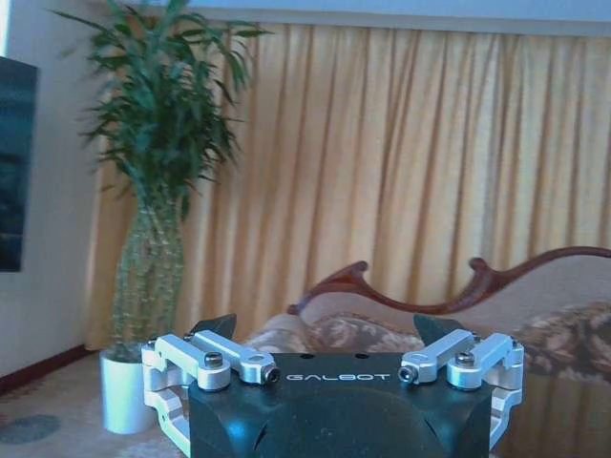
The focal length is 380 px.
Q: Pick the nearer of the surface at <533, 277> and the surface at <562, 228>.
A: surface at <533, 277>
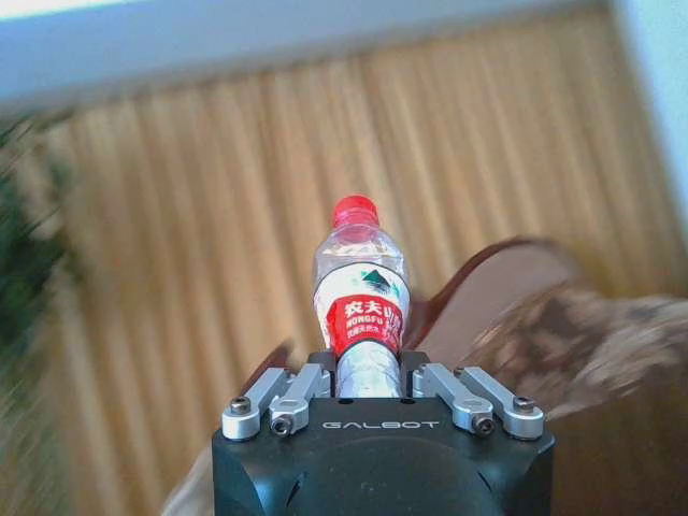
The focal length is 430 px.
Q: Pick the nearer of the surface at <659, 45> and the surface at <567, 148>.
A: surface at <659, 45>
